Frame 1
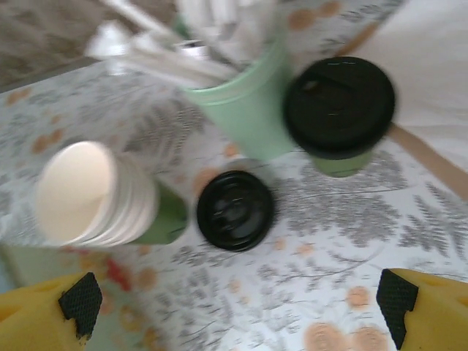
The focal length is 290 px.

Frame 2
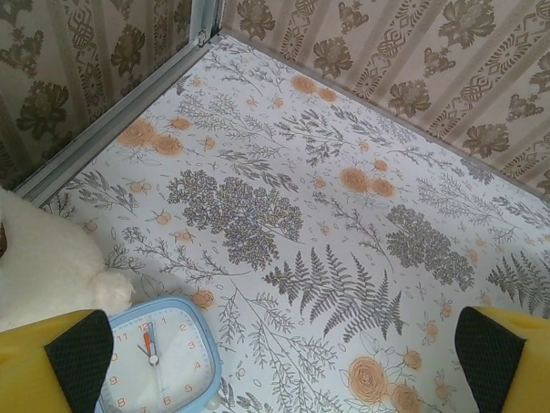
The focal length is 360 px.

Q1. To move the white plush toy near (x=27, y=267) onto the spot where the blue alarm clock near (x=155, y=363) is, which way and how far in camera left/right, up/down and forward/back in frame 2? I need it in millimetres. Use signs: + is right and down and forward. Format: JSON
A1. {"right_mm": 62, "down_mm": 82, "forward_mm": 49}

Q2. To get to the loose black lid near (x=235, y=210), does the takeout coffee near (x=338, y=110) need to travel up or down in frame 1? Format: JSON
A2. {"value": "down"}

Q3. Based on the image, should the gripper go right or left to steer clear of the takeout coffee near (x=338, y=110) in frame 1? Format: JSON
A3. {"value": "left"}

